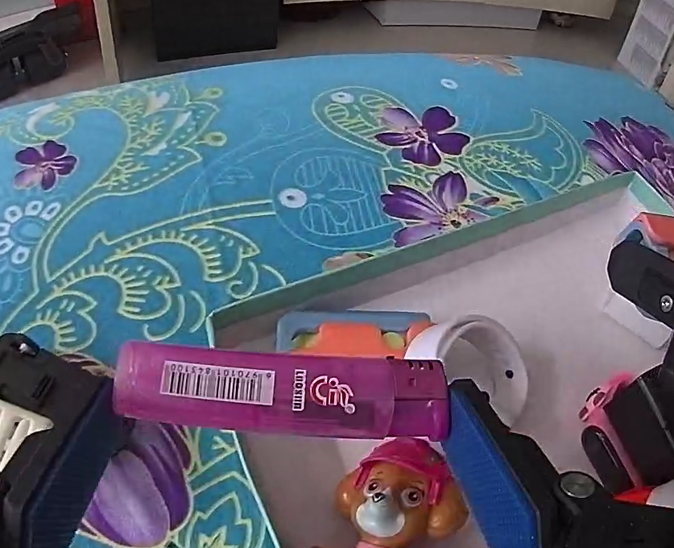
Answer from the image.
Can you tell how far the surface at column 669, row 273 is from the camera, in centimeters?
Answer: 12.8 centimeters
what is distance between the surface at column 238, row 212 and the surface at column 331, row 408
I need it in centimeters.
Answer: 17.6 centimeters
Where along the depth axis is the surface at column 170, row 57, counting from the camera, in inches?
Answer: 43.9 inches
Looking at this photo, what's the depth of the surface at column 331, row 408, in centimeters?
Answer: 10.7 centimeters
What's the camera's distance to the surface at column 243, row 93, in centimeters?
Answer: 32.4 centimeters
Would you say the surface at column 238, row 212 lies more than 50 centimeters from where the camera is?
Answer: no
